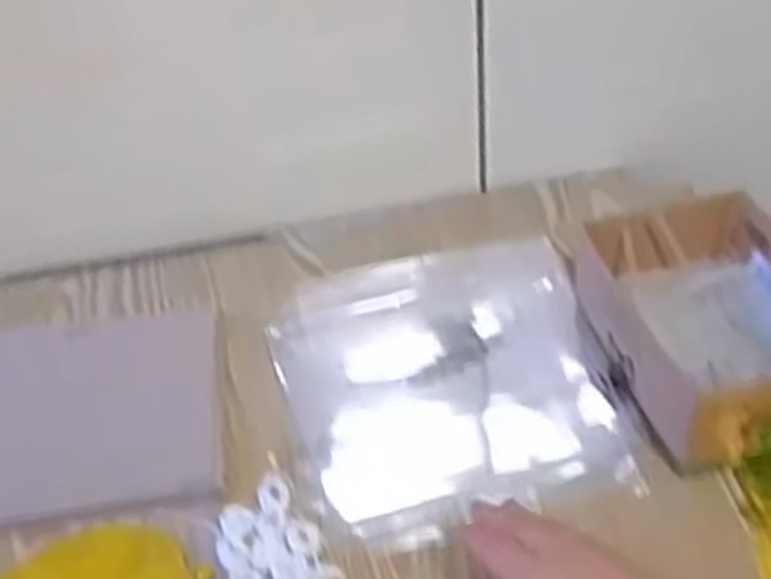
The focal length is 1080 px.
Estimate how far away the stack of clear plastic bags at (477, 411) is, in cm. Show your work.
Endpoints: (294, 486), (616, 406)
Real size: about 22.1 cm
Size in the image = sqrt((616 - 294)^2 + (486 - 406)^2) = 332 px
Depth = focal length * real size / size in the image = 1080 * 22.1 / 332 = 71.9 cm
